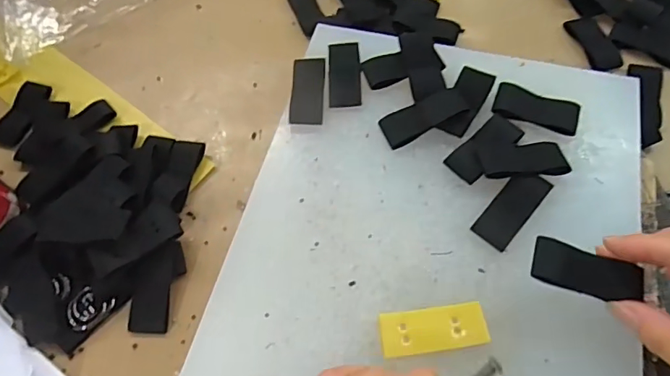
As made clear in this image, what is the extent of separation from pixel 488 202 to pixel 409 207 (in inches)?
2.08

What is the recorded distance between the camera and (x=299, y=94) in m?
0.371

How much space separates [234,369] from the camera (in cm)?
28.3

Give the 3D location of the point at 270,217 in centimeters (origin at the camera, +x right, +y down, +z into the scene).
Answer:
(-4.4, 2.0, 32.8)

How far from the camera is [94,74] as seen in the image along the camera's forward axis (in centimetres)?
44.2

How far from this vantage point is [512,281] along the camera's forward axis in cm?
30.1

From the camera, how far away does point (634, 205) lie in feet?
1.064

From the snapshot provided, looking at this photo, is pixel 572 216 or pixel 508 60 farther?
pixel 508 60

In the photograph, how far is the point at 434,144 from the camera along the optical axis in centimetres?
34.9

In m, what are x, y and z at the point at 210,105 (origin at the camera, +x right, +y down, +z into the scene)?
(-0.109, -0.072, 0.423)

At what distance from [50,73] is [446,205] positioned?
0.375 metres

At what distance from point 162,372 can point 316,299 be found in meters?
0.117

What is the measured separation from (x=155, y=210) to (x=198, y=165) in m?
0.056

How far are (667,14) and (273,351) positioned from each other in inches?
18.01

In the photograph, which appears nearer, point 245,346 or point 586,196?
point 245,346

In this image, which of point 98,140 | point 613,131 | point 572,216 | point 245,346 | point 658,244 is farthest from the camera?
point 98,140

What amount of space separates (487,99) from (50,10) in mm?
421

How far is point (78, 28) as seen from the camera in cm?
47.1

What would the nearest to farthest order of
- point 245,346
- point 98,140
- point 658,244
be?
point 658,244
point 245,346
point 98,140

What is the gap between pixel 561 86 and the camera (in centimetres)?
36.9

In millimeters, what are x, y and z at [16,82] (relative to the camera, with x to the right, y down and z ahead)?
(-288, -96, 439)

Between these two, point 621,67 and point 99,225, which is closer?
point 99,225

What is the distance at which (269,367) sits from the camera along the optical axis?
28.4cm
